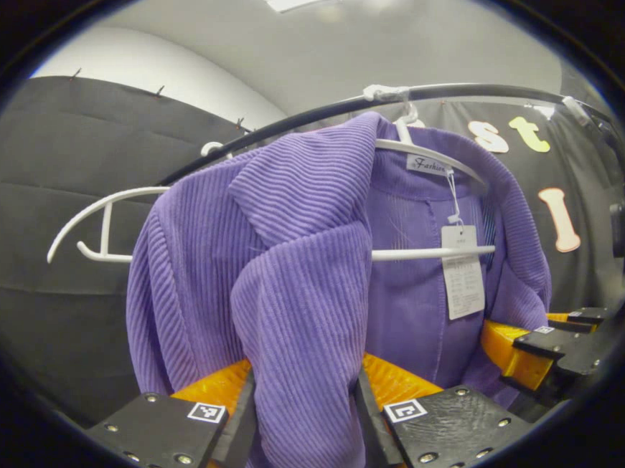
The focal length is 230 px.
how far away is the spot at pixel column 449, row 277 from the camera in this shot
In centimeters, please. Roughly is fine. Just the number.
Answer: 18
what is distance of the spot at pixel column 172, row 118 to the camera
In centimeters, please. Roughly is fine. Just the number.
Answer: 95
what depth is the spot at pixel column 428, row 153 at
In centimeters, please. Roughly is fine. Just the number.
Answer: 18
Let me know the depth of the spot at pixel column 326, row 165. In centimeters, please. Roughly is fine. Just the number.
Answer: 13
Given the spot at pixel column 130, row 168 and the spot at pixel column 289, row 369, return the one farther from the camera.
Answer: spot at pixel column 130, row 168
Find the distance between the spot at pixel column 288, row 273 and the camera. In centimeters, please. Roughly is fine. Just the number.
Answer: 10
